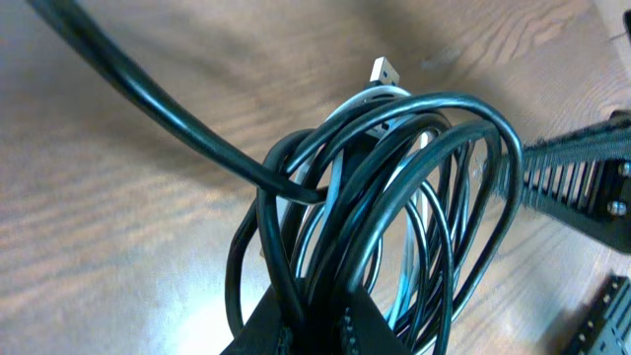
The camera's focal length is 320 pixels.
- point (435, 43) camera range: 42.7 centimetres
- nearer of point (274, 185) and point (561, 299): point (274, 185)
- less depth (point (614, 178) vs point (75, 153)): point (614, 178)
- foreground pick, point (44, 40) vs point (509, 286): point (44, 40)
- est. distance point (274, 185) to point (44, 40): 27.3 centimetres
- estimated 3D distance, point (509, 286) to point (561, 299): 11.5 centimetres
